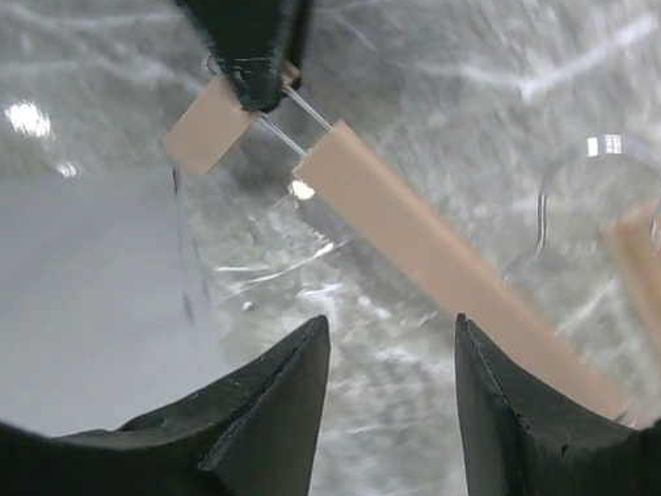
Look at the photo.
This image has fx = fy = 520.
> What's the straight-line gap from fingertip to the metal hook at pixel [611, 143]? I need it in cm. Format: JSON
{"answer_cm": 20.9}
